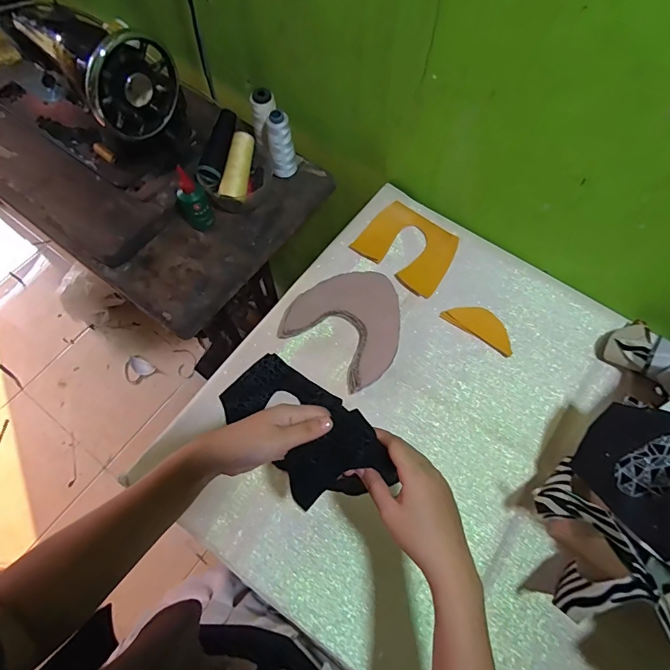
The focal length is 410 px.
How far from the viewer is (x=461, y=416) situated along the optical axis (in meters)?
0.570

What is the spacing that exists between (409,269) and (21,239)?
156.9 centimetres

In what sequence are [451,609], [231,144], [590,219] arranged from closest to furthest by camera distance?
[451,609] → [590,219] → [231,144]

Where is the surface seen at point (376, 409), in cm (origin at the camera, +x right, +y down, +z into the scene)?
(5.8, 10.4, 57.6)

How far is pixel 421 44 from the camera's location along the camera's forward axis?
0.503m

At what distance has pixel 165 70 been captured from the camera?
1.956 ft

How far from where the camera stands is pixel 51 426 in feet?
4.198

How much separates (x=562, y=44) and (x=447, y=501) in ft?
1.520

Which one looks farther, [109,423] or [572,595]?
[109,423]

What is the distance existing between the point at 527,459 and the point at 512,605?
0.171 metres

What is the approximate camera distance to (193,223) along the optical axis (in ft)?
2.199

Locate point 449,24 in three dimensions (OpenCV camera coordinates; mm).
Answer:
(130, -351, 467)

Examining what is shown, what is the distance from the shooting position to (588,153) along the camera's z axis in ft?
1.570

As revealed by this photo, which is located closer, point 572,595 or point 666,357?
point 572,595

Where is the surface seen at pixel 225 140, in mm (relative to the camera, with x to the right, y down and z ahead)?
(-180, -321, 680)

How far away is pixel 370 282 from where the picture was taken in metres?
0.639

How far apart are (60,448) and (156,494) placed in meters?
1.147

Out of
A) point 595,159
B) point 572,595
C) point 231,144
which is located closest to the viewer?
point 572,595

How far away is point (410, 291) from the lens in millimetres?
642

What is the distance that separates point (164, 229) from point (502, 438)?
0.613 m

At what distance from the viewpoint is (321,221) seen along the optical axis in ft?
3.322

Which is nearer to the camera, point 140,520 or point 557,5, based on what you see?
point 140,520

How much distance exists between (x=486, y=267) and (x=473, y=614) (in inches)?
19.04
